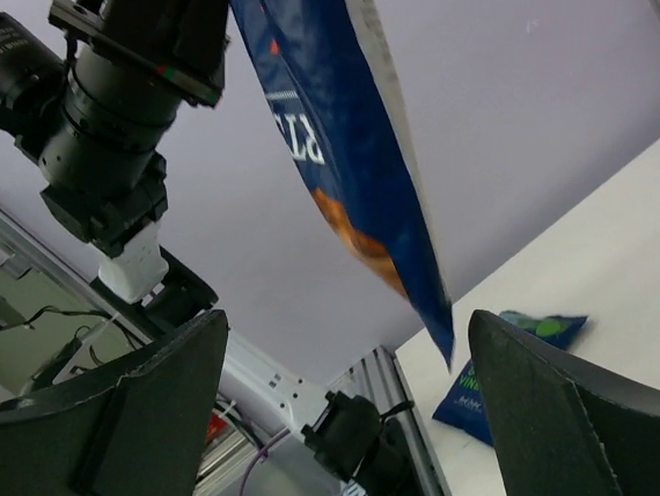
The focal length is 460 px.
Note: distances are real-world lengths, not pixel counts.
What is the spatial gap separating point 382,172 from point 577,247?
26.67 inches

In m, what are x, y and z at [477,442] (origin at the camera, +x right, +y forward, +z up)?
(0.178, 0.528, -0.234)

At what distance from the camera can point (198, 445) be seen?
4.90 inches

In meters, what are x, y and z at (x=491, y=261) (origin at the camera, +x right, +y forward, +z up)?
(0.300, 0.828, -0.025)

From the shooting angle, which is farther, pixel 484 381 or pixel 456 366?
pixel 456 366

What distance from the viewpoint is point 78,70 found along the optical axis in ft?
0.83

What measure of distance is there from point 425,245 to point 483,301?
26.69 inches

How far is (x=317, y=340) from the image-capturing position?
0.85 m

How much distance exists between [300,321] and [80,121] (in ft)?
2.02

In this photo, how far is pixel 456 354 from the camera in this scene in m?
0.69

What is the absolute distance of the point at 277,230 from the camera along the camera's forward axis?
30.95 inches

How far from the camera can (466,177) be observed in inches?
30.72

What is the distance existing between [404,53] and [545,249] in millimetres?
388

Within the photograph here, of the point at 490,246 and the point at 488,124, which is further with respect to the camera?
the point at 490,246

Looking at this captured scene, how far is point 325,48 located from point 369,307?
0.77 meters

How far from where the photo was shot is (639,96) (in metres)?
0.76

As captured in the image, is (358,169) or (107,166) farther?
(107,166)

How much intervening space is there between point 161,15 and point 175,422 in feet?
0.59

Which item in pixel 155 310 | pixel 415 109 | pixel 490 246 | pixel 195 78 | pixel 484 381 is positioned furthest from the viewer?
pixel 490 246

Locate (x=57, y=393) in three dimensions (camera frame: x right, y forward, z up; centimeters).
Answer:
(-5.1, 8.5, -2.7)

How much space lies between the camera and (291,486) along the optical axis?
724mm

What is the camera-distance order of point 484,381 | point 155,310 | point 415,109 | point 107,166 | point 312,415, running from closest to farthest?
point 484,381, point 107,166, point 312,415, point 155,310, point 415,109

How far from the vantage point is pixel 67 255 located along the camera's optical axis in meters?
0.78
